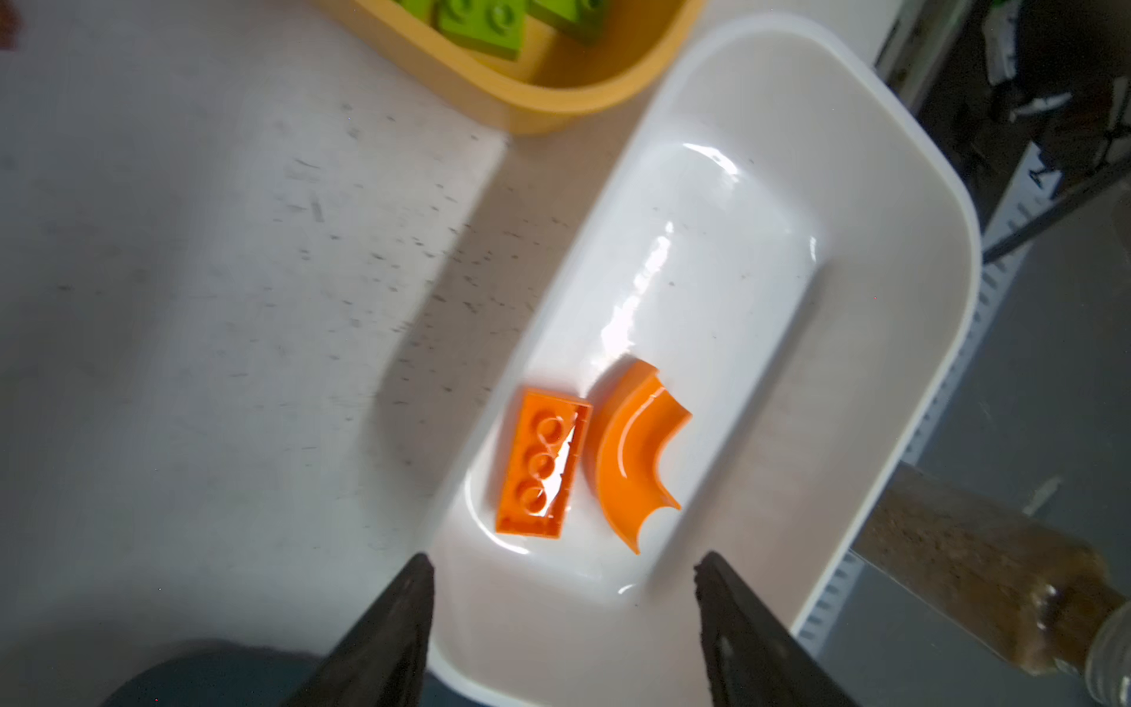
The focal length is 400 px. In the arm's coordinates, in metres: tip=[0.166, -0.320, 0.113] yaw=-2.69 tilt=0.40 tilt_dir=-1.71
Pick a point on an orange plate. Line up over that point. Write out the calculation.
Orange plate: at (544, 465)
Where the gripper would land: (512, 432)
Offset right in the picture ≈ 0.015 m
Offset up in the picture ≈ -0.016 m
Picture right, in the arm's axes = (cos(yaw), sin(yaw)) = (cos(-2.69), sin(-2.69)) = (-0.900, -0.436)
Picture up, in the arm's axes = (-sin(yaw), cos(yaw)) = (0.436, -0.900)
Move = offset right * picture right + offset up * picture up = 0.015 * (-0.900, -0.436) + (-0.016) * (0.436, -0.900) = (-0.020, 0.008) m
Target = tip + move = (0.166, -0.320) + (-0.020, 0.008) = (0.146, -0.312) m
Length of the move = sqrt((-0.020)^2 + 0.008^2) = 0.022 m
Lined up before the move (within 0.02 m)? 0.022 >= 0.02, so no
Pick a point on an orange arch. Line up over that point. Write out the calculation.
Orange arch: at (638, 454)
Where the gripper would land: (512, 432)
Offset right in the picture ≈ 0.061 m
Offset up in the picture ≈ -0.014 m
Picture right, in the arm's axes = (cos(yaw), sin(yaw)) = (cos(-2.69), sin(-2.69)) = (-0.900, -0.436)
Picture up, in the arm's axes = (-sin(yaw), cos(yaw)) = (0.436, -0.900)
Move = offset right * picture right + offset up * picture up = 0.061 * (-0.900, -0.436) + (-0.014) * (0.436, -0.900) = (-0.061, -0.014) m
Target = tip + move = (0.166, -0.320) + (-0.061, -0.014) = (0.105, -0.334) m
Length of the move = sqrt((-0.061)^2 + (-0.014)^2) = 0.063 m
Lined up before the move (within 0.02 m)? 0.063 >= 0.02, so no
